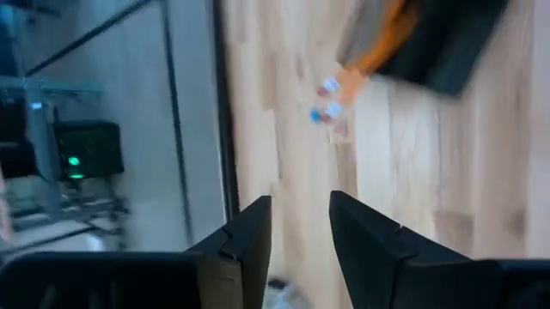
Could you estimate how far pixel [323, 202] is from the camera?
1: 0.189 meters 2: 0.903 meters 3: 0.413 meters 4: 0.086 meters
3
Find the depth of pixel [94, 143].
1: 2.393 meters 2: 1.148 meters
1
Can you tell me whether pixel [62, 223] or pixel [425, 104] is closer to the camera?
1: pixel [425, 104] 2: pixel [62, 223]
1
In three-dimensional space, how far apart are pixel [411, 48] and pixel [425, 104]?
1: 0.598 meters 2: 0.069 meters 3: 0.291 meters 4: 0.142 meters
2
